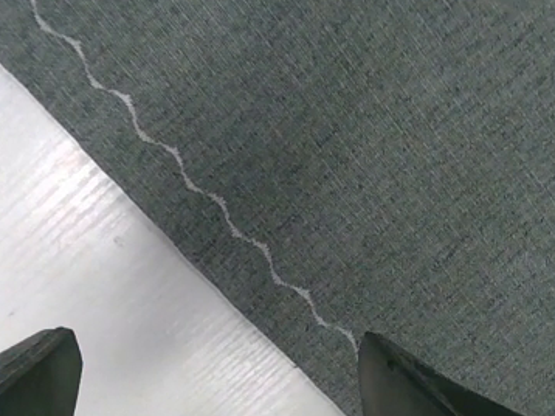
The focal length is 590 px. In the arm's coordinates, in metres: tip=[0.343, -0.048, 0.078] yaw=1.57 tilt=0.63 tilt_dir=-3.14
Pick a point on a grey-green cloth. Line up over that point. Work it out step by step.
Grey-green cloth: pixel (442, 106)
Where the gripper would land: (227, 277)
Offset right in the image ≈ 0.072 m
Offset up in the image ≈ 0.059 m
Image right, in the arm's axes = (cos(yaw), sin(yaw)) = (cos(1.57), sin(1.57)) = (0.001, 1.000)
Image up, in the arm's axes = (-sin(yaw), cos(yaw)) = (-1.000, 0.001)
Move = offset right · image right + offset up · image up = 0.072 · (0.001, 1.000) + 0.059 · (-1.000, 0.001) = (-0.059, 0.072) m
New position = tip + move = (0.343, -0.048) + (-0.059, 0.072) = (0.284, 0.024) m
Length of the move = √((-0.059)² + 0.072²) = 0.093 m
Lined up before moving (within 0.02 m)? 0.093 ≥ 0.02, so no
